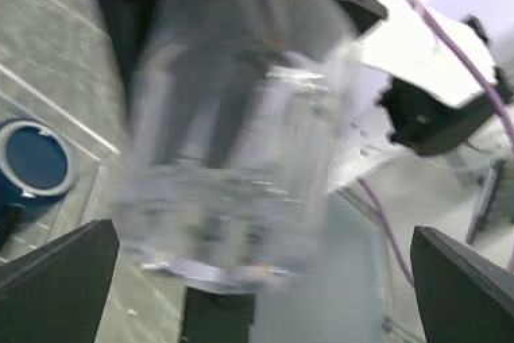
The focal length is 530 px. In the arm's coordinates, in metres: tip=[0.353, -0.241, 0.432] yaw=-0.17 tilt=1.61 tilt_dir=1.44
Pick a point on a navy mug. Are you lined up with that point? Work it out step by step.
Navy mug: pixel (16, 174)
Going straight down, the gripper lands: left of the image
Error right in the image ≈ -0.002 m
Error up in the image ≈ 0.195 m
Image right, in the arm's axes = (cos(yaw), sin(yaw)) = (cos(-0.17), sin(-0.17)) = (0.986, -0.169)
Image up, in the arm's axes = (-sin(yaw), cos(yaw)) = (0.169, 0.986)
Move = error right · image right + error up · image up = -0.002 · (0.986, -0.169) + 0.195 · (0.169, 0.986) = (0.031, 0.193) m
Target = tip + move = (0.353, -0.241) + (0.031, 0.193) = (0.384, -0.048) m
Length of the move = √(0.031² + 0.193²) = 0.195 m
Lined up (within 0.02 m)? 0.195 ≥ 0.02, so no
